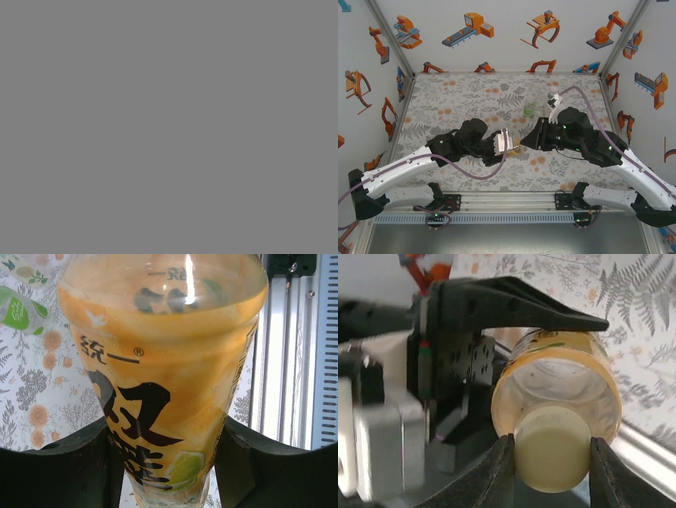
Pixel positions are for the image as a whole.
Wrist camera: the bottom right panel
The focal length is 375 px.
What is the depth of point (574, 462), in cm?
13.9
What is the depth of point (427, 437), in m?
0.20
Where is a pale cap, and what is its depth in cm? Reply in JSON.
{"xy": [551, 454], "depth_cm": 13.8}
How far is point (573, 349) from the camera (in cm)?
18.0
